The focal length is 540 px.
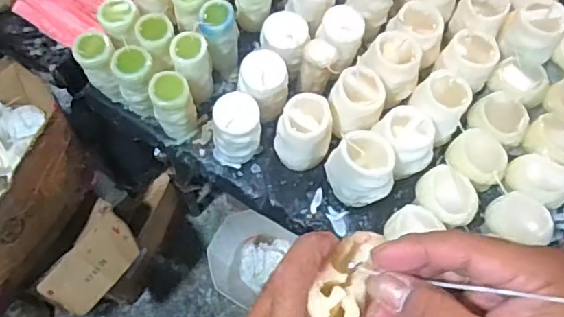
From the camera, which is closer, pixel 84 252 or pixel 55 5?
pixel 55 5

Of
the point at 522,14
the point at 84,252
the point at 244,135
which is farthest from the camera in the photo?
the point at 84,252

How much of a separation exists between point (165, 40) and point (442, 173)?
395 millimetres

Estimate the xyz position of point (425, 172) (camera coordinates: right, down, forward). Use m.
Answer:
(0.188, 0.018, 0.711)

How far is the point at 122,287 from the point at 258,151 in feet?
2.223

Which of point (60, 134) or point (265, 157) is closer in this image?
point (265, 157)

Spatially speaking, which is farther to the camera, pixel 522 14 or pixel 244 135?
pixel 522 14

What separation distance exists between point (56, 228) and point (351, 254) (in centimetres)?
70.7

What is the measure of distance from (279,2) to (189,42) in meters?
0.188

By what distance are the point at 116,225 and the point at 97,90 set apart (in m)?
0.287

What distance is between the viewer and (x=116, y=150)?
3.322 ft

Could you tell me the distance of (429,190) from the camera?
0.683 meters

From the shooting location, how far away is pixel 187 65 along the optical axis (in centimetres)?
69.8

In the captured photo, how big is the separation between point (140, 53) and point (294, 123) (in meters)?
0.220

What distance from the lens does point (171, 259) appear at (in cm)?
139.9

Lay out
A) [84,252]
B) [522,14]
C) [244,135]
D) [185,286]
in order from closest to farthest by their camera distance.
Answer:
[244,135] < [522,14] < [84,252] < [185,286]

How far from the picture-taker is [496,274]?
0.254 m

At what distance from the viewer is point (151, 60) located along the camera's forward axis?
68.9 cm

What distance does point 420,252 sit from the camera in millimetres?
263

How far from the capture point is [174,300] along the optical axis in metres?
1.372

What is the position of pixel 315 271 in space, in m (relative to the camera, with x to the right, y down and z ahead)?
(0.018, 0.059, 0.285)

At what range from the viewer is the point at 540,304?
0.801ft

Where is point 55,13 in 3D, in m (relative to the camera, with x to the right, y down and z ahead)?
(-0.337, -0.216, 0.799)
